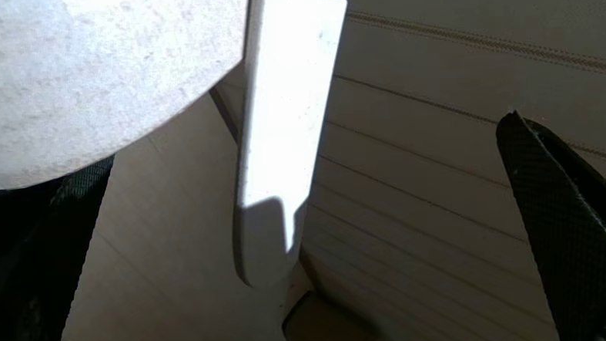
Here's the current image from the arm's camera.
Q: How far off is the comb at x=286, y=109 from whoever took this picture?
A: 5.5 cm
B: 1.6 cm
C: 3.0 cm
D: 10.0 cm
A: D
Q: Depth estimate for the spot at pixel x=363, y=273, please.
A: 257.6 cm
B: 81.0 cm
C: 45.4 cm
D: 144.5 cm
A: D
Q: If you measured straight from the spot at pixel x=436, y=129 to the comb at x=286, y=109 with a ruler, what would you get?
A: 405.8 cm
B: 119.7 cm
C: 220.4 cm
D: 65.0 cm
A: D
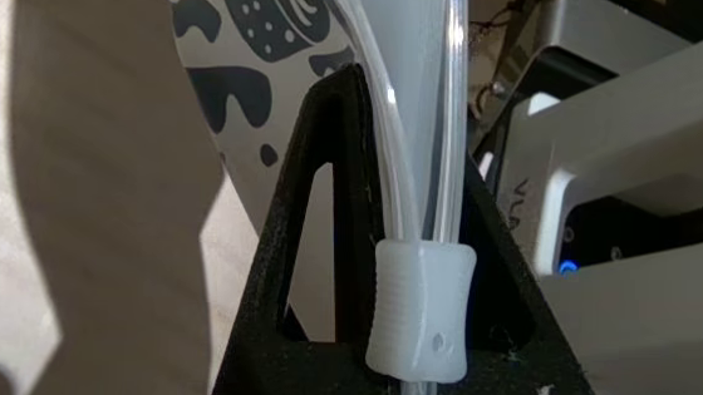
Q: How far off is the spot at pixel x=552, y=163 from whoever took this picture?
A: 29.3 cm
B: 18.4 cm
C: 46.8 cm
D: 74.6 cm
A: C
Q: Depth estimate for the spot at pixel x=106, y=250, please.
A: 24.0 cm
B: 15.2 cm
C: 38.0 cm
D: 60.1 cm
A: A
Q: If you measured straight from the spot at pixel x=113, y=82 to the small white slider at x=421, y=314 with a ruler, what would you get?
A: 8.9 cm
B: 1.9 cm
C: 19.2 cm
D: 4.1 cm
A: C
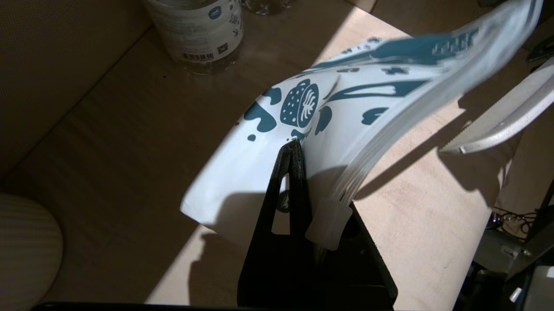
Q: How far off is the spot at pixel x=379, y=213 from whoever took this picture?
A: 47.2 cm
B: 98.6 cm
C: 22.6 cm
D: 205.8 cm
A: C
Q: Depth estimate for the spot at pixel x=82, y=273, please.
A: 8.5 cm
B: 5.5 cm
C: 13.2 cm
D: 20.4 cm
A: D
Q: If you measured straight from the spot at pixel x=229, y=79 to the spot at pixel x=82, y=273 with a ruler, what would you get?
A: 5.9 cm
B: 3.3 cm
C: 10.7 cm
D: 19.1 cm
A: D
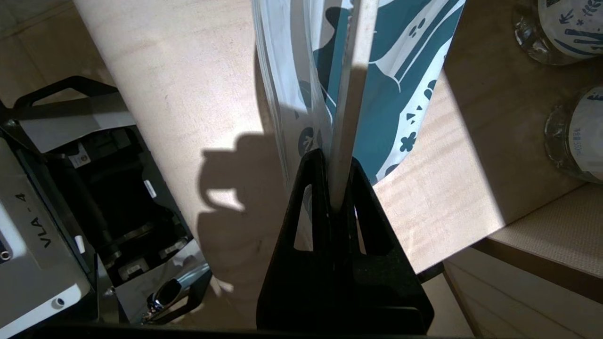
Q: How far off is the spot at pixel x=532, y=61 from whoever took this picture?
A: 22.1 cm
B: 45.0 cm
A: A
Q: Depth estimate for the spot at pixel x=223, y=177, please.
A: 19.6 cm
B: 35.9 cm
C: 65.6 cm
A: A
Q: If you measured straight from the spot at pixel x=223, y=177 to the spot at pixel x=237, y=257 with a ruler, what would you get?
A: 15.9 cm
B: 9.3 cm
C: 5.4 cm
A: C
